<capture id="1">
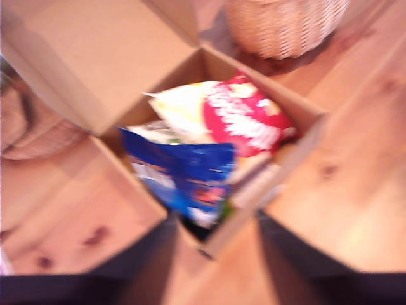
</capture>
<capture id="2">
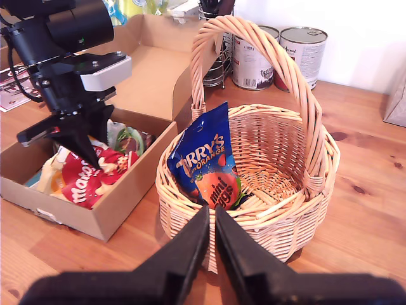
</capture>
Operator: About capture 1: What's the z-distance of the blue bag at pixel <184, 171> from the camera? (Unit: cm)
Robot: 25.9
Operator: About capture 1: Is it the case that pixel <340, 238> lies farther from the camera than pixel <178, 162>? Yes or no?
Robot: yes
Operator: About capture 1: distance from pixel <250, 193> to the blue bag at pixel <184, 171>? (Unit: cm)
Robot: 11.3
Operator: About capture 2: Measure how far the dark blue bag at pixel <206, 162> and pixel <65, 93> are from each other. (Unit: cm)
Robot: 18.4
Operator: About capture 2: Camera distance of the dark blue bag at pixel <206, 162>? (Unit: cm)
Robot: 34.6
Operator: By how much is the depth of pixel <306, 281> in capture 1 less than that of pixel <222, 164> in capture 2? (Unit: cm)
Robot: 28.4
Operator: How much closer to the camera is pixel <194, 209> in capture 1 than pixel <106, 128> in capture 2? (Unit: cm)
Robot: 13.3
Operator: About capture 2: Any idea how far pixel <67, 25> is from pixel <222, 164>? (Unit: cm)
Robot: 23.5
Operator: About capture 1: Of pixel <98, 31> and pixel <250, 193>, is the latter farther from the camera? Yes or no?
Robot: no
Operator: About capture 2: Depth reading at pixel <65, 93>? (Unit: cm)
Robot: 33.9
